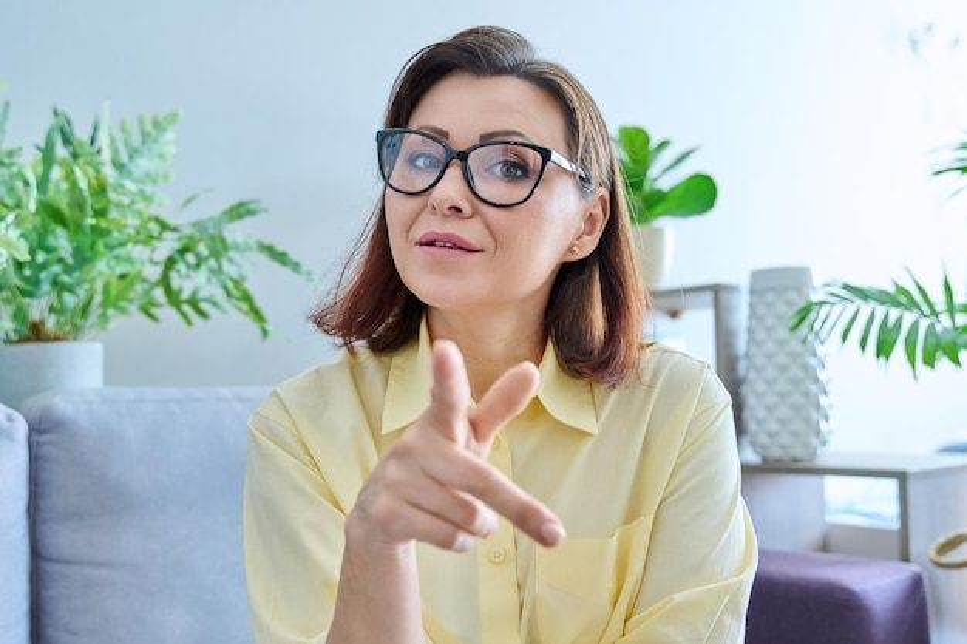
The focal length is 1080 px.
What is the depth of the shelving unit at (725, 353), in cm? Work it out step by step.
Opposite edges: (650, 290), (741, 421)
Physical size ≈ 34.1 cm
Size in the image = √((741 − 650)² + (421 − 290)²) = 160 px
Distance = focal length × physical size ÷ size in the image = 1080 × 34.1 ÷ 160 = 230.2 cm
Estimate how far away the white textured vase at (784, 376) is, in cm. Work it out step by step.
Opposite edges: (786, 266), (784, 462)
Physical size ≈ 40.0 cm
Size in the image = √((786 − 784)² + (462 − 266)²) = 196 px
Distance = focal length × physical size ÷ size in the image = 1080 × 40.0 ÷ 196 = 220.4 cm
